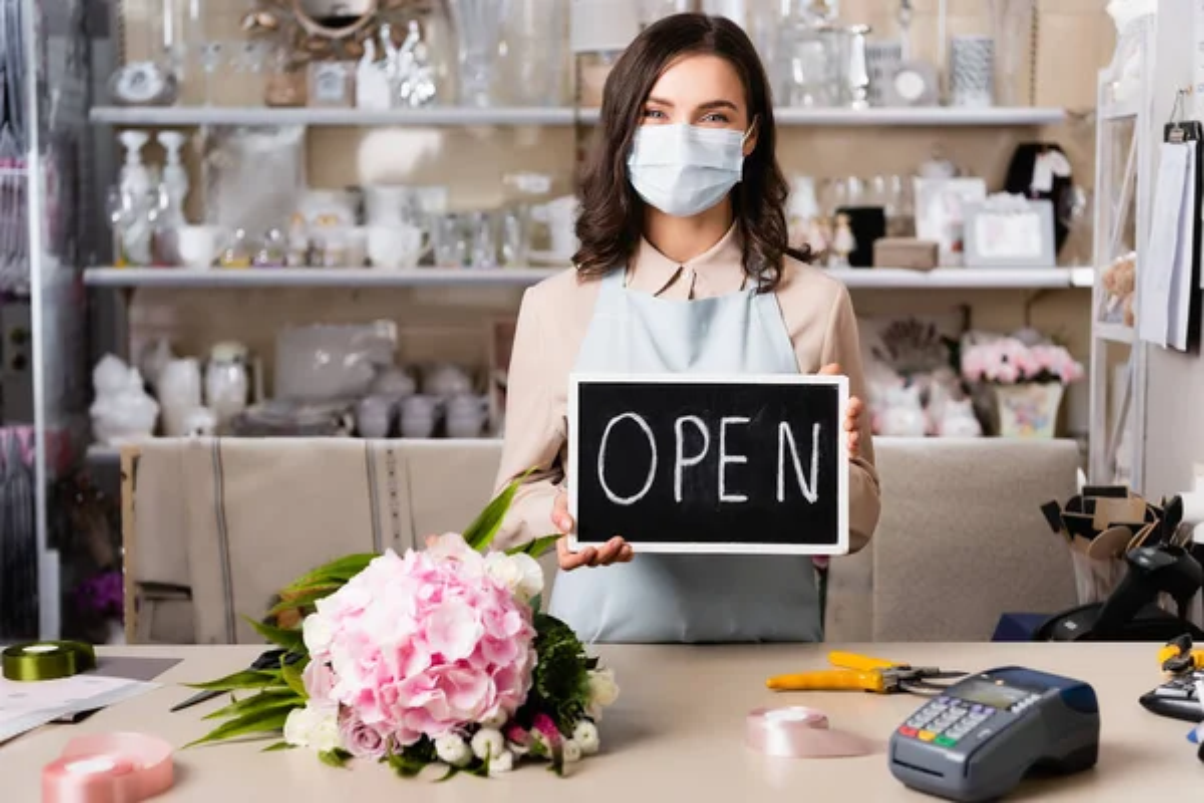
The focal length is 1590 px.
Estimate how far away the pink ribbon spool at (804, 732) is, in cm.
147.0
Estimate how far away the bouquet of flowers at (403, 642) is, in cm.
141.2
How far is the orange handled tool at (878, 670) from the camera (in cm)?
169.0
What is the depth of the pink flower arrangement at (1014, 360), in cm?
425.4
